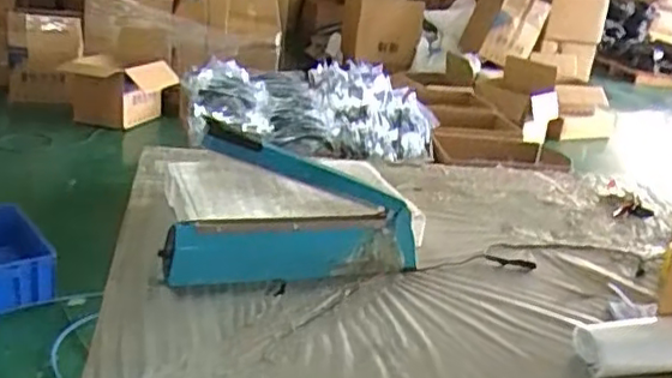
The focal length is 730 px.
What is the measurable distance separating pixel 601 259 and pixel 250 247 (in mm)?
636

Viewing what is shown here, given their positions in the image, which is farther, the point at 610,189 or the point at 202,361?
the point at 610,189

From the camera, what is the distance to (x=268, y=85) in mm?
2709

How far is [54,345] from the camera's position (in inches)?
84.14

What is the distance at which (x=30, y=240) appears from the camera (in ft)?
7.811

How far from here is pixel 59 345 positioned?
84.67 inches

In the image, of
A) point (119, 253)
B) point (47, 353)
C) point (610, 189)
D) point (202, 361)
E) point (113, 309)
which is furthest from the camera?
point (47, 353)

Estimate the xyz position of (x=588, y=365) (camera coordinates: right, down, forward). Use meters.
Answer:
(0.337, 0.235, 0.964)

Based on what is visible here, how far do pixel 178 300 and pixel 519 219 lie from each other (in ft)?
2.278

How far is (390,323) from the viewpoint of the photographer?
101.3 cm

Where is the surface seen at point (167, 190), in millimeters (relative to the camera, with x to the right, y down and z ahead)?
(-295, 2, 1276)

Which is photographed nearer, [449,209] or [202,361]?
[202,361]

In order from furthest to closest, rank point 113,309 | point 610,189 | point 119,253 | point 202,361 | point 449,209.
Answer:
point 610,189
point 449,209
point 119,253
point 113,309
point 202,361

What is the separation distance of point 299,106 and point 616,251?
5.076 ft

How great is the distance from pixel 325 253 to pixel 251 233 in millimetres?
120

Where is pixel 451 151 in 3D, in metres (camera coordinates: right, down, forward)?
(0.408, -0.131, 2.548)

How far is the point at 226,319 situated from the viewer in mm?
980

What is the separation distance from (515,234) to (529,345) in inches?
13.62

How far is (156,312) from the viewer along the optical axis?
0.987 metres

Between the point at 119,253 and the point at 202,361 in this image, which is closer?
the point at 202,361

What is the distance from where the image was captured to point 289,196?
1265mm

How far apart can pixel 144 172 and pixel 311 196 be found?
0.356m

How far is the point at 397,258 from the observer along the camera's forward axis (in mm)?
1136
